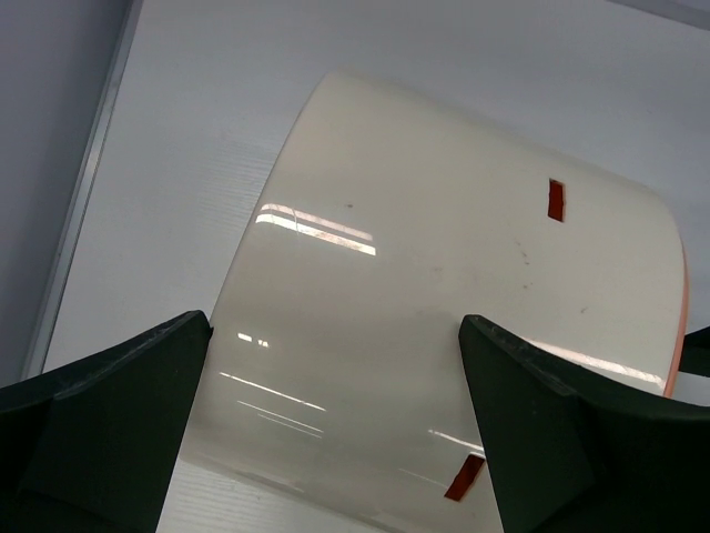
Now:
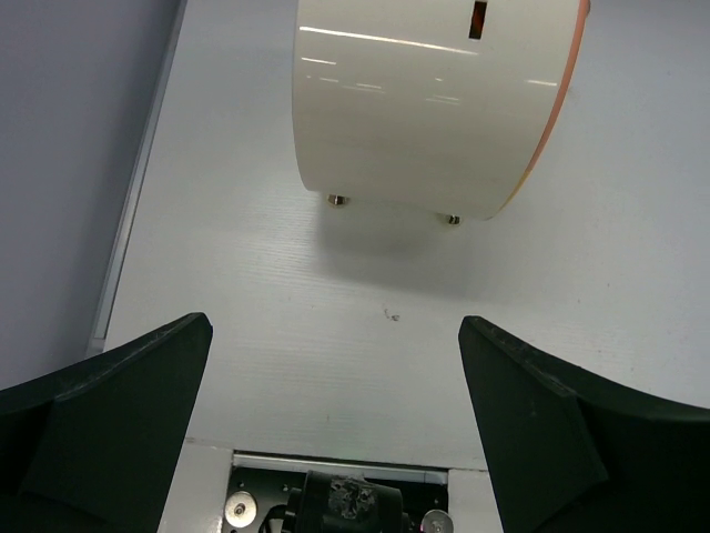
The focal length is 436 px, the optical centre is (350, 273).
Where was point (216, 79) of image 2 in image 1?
[159, 179]
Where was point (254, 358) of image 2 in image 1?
out of view
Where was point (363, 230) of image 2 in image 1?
hidden
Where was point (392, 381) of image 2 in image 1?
out of view
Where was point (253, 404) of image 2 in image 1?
out of view
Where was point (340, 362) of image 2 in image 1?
out of view
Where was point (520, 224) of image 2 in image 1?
hidden
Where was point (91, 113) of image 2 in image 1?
out of view
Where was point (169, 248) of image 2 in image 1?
hidden
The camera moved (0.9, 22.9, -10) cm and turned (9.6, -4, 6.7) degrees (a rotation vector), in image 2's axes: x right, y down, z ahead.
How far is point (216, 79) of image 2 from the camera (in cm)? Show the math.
Same point in image 1: (159, 179)
Lens distortion: small
Corrected for the turn = (159, 179) rotated by (-9.6, 4, -6.7) degrees = (192, 275)
Parallax in y = 275 - 79 = 196 px
Pixels from centre = 275 - 273 = 2 px
Depth = (focal length * move down - pixels from centre * move ahead) / parallax = (436 * 22.9 - 2 * (-10)) / 196 = (9984.4 - (-20)) / 196 = 10004.4 / 196 = 51.0 cm
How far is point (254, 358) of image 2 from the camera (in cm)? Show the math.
Same point in image 1: out of view, so can't triangulate
Estimated depth ≈ 42.3 cm
